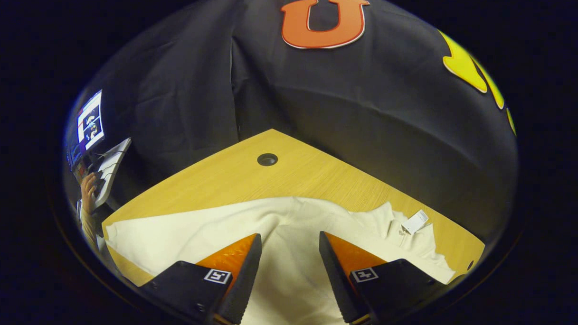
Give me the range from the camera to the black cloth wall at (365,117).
30.2 centimetres.

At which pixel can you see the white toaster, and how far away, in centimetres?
Not found.

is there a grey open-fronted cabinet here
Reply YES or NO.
NO.

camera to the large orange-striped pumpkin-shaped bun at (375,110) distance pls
No large orange-striped pumpkin-shaped bun in this image.

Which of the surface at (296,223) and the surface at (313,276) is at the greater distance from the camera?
The surface at (296,223).

